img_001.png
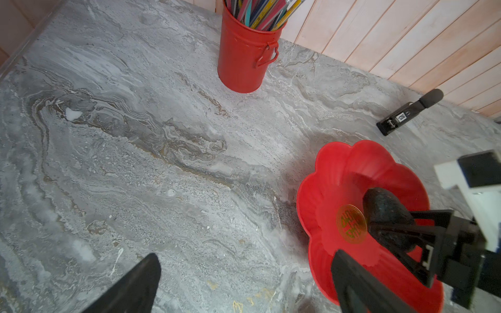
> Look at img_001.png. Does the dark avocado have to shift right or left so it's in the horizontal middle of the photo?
Left
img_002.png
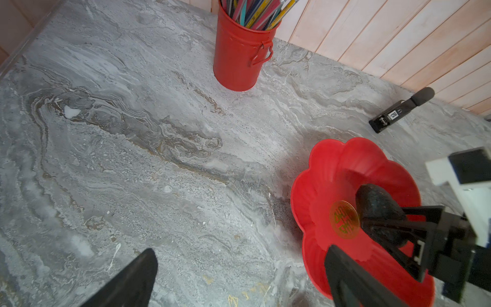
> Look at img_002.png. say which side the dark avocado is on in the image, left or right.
Right
